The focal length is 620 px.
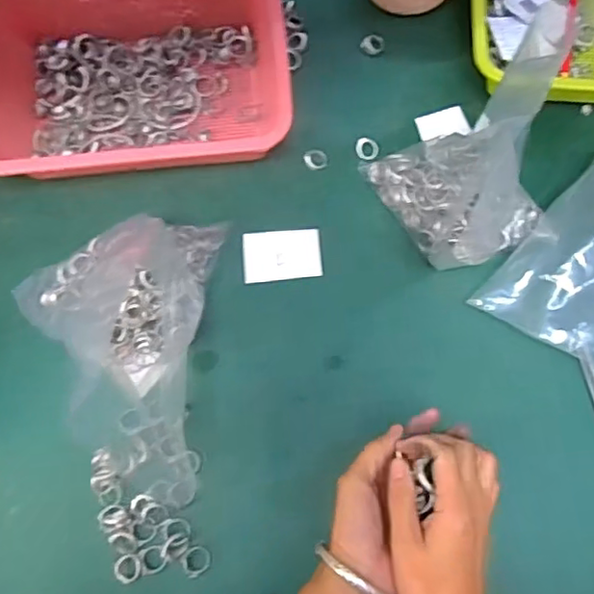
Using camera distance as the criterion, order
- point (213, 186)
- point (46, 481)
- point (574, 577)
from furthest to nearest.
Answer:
1. point (213, 186)
2. point (46, 481)
3. point (574, 577)

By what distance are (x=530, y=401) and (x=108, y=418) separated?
0.383m

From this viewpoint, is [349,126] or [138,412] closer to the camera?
[138,412]

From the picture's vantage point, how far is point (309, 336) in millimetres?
609

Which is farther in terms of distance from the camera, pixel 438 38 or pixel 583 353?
pixel 438 38

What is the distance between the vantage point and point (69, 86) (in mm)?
677

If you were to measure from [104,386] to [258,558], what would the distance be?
0.674ft

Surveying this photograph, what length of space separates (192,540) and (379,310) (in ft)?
0.868

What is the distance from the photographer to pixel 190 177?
2.130ft

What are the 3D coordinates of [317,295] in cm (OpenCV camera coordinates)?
(2.1, -0.2, 61.8)

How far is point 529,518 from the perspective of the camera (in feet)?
1.780

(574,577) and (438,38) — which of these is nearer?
(574,577)

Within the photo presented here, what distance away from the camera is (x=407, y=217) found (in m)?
0.610

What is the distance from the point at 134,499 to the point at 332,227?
311 millimetres

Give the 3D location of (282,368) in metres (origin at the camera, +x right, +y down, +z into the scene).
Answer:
(-0.013, 0.068, 0.601)

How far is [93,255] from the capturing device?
60.4 cm

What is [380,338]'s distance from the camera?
0.595m

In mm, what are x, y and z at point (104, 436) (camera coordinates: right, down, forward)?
(-169, 123, 576)

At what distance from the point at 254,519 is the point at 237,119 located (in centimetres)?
40.4

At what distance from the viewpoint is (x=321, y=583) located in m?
0.400

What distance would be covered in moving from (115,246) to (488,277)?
357mm

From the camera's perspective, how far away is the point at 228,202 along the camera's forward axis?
64.1cm

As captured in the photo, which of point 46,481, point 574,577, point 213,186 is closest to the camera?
point 574,577
